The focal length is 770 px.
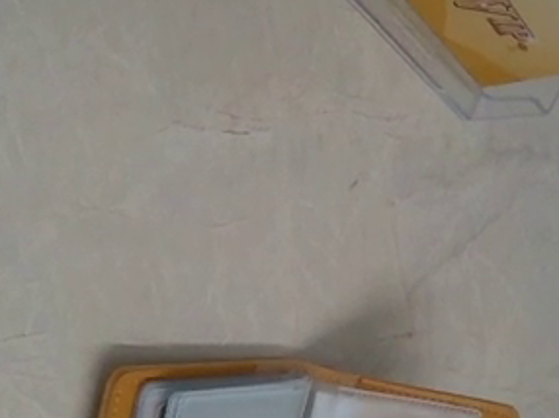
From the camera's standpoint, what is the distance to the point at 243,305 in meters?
0.239

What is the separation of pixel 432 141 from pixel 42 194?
0.158 metres

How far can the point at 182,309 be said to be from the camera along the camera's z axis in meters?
0.222

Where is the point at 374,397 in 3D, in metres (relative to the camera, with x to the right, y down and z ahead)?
(0.032, 0.064, 0.260)

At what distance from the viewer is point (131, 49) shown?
0.640 feet

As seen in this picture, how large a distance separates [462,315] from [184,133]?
172 millimetres

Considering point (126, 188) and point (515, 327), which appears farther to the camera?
point (515, 327)

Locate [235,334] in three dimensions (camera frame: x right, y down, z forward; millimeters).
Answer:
(-14, 40, 239)

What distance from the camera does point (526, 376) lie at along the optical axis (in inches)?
15.20

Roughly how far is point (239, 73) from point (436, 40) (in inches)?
3.59

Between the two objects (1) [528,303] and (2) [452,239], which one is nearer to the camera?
(2) [452,239]

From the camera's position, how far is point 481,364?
35.2 cm

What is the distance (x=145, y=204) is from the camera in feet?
0.676

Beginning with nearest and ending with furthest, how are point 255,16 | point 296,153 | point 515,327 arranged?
point 255,16 → point 296,153 → point 515,327

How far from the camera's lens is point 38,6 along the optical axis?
6.92 inches

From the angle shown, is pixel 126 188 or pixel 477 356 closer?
pixel 126 188

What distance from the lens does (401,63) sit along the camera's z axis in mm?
270

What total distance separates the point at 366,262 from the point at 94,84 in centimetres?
12.7

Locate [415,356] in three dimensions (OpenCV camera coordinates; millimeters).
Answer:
(55, 60, 313)

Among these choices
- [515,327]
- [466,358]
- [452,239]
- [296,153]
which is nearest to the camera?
[296,153]

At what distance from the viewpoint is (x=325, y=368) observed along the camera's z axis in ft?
0.858

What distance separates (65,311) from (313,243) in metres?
0.093
